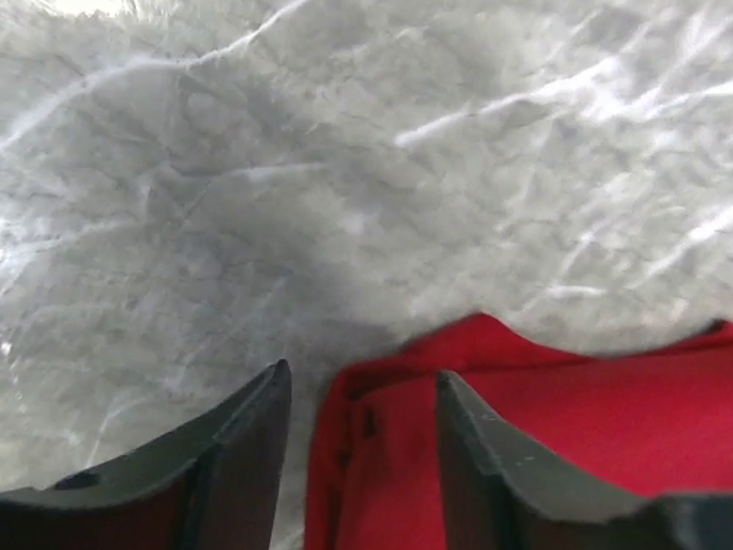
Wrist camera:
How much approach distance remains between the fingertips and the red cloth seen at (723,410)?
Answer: 3.5 cm
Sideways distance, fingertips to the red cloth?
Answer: right by 14.1 cm
